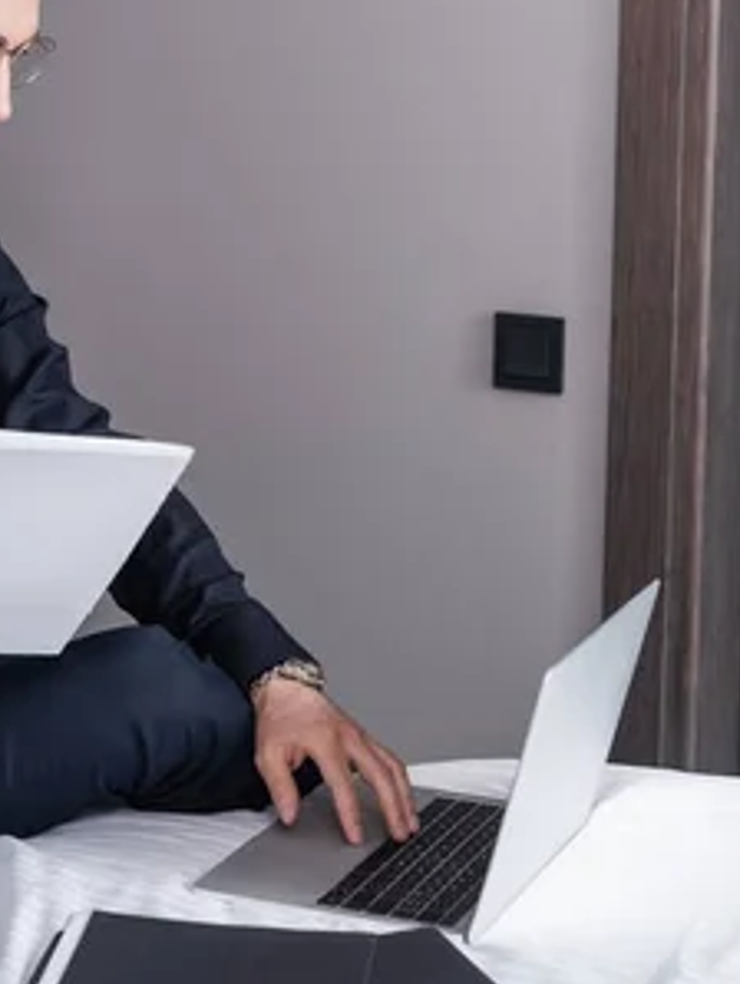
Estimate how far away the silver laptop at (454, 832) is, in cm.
202.9
